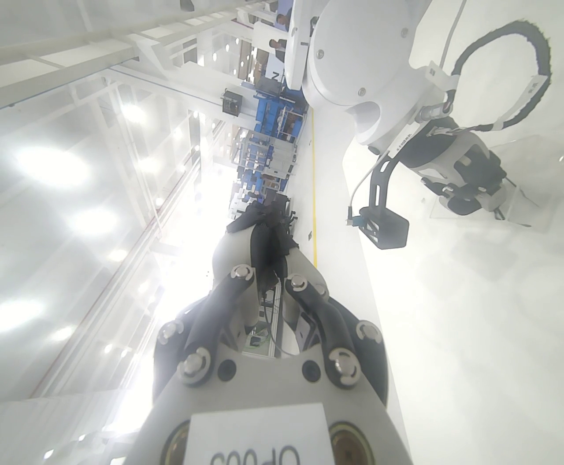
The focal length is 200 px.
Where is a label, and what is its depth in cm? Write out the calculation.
Pixel: (288, 435)
Endpoints: (188, 433), (328, 433)
Apparent size = 328 - 188 = 140 px
Real size ≈ 3.4 cm
Depth = focal length · real size / apparent size = 200 · 3.4 / 140 = 4.9 cm
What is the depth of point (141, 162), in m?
4.885
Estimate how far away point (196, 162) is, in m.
6.519
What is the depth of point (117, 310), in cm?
492.8
